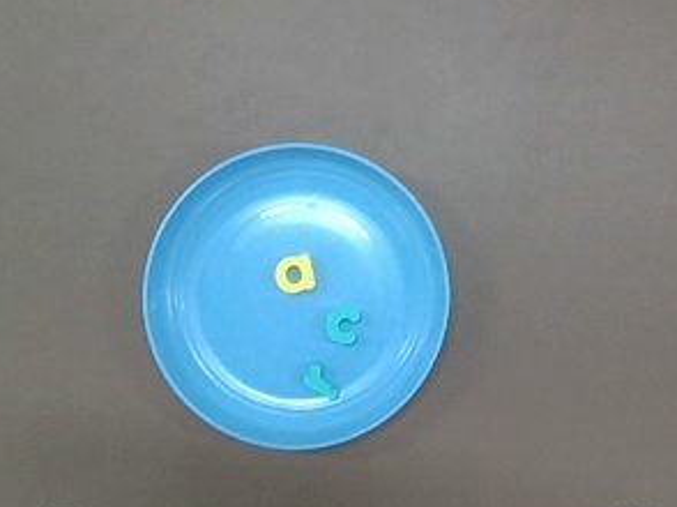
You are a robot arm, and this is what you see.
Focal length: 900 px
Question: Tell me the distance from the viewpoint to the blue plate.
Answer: 59.3 centimetres.

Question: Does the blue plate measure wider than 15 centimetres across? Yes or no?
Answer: Yes.

